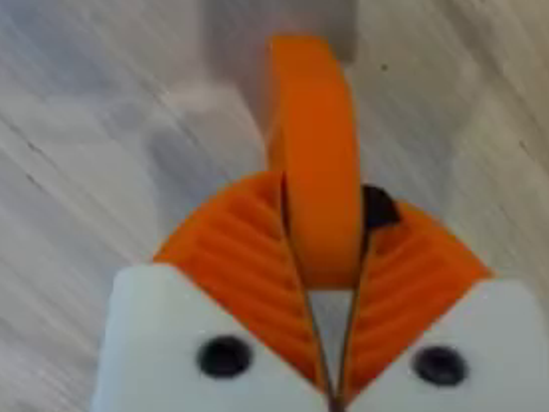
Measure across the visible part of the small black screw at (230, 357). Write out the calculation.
Actual span ≈ 1.0 cm
Edge pixels: (197, 357), (251, 357)
Apparent span = 251 - 197 = 54 px
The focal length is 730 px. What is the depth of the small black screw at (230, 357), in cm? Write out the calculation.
Distance from the camera = focal length × actual span / apparent span = 730 × 1.0 / 54 = 13.5 cm
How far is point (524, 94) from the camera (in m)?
0.263
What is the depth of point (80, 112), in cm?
24.1
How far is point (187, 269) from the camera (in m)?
0.163
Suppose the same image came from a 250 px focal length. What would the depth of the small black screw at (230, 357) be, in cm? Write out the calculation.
Distance from the camera = focal length × actual span / apparent span = 250 × 1.0 / 54 = 4.6 cm
